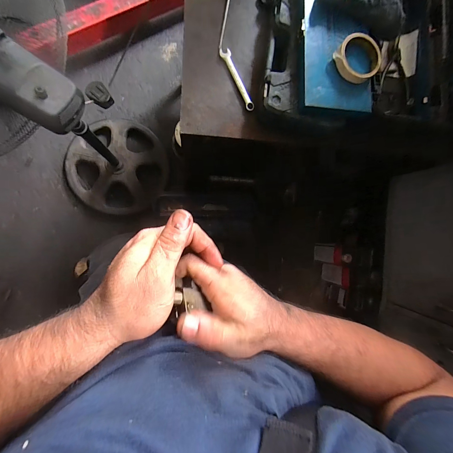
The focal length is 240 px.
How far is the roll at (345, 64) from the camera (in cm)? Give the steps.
Endpoints: (356, 32), (356, 84)
Real span ≈ 10.3 cm
Span in pixels = 84 − 32 = 52 px
Depth = focal length × real span / span in pixels = 240 × 10.3 / 52 = 47.5 cm
